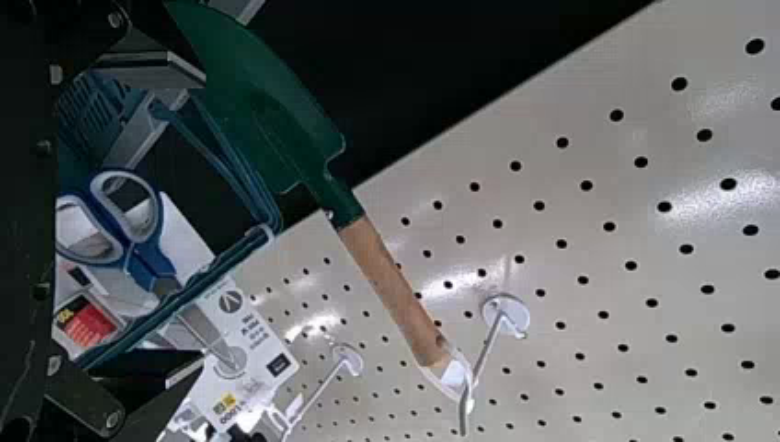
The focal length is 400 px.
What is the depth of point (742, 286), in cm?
21.9
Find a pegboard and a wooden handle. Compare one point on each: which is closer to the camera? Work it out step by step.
Pegboard: at (585, 203), depth ~ 23.2 cm
Wooden handle: at (359, 234), depth ~ 19.6 cm
Depths: 19.6 < 23.2
Answer: wooden handle
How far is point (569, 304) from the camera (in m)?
0.27
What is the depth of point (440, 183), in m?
0.26
